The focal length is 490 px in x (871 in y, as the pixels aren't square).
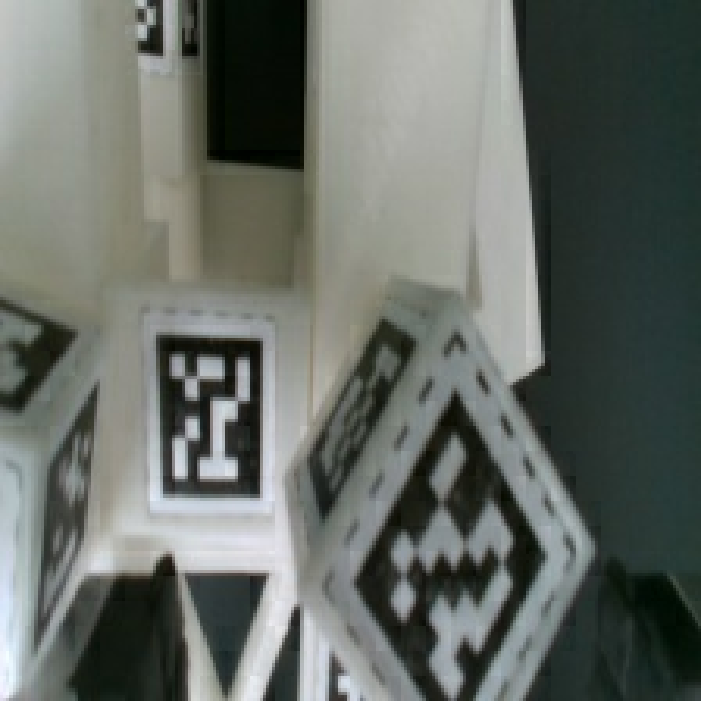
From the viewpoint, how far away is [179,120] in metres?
0.15

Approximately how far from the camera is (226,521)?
104 mm

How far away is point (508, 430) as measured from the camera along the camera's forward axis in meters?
0.07

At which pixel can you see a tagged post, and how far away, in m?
(455, 502), 0.066 m

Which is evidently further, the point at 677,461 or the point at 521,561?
the point at 677,461

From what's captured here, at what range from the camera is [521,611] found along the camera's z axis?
0.07 meters

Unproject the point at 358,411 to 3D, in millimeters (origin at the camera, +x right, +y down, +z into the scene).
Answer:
(0, 6, 76)

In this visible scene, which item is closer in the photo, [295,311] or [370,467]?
[370,467]

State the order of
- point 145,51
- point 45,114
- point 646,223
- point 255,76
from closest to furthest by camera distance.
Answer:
point 45,114 → point 145,51 → point 255,76 → point 646,223

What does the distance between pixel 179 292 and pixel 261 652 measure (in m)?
0.06

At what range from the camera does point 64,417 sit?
74mm

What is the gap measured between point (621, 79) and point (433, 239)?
139mm

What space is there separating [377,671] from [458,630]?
1.2cm

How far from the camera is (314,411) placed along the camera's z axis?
10.1cm

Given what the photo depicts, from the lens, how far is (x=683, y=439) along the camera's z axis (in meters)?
0.23

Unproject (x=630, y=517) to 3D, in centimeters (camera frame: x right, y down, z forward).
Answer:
(12.8, 4.5, 23.1)

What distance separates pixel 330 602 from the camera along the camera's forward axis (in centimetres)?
6.3
